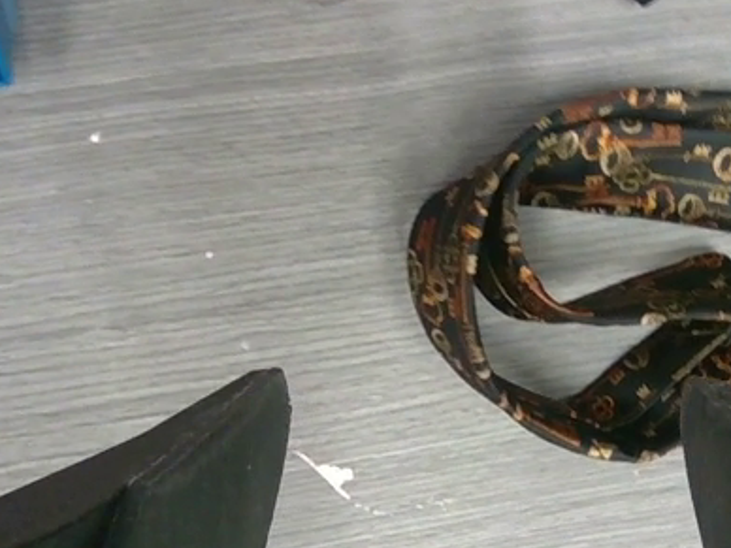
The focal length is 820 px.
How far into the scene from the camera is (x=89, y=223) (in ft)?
0.837

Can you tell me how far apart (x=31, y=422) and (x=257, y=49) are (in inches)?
5.32

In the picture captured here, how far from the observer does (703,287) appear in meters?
0.232

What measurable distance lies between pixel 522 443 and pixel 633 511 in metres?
0.050

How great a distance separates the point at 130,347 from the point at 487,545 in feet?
0.445

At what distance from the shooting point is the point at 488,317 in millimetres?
261

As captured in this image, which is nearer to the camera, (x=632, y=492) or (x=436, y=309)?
(x=436, y=309)

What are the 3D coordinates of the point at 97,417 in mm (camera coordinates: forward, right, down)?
(270, -83, 45)

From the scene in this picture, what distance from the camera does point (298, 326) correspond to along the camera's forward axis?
0.262 m

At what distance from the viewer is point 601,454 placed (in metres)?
0.228

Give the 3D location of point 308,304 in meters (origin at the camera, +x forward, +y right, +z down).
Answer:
(0.260, -0.017, 0.010)

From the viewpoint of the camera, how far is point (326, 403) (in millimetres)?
268

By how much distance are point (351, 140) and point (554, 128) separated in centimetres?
6.3

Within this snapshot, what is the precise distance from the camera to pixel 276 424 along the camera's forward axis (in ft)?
0.477

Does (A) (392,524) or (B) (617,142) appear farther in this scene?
(A) (392,524)

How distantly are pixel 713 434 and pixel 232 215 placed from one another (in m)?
0.168

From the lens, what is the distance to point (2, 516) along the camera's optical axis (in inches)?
3.45

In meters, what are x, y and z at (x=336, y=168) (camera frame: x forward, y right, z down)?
(0.250, -0.008, -0.032)

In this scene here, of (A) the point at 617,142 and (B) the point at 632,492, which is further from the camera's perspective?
(B) the point at 632,492

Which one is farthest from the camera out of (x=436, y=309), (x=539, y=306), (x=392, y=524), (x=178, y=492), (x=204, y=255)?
(x=392, y=524)

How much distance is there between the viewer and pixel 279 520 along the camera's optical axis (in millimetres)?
278

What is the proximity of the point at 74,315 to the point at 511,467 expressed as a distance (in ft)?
0.483

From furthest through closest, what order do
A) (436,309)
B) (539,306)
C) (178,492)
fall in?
1. (436,309)
2. (539,306)
3. (178,492)
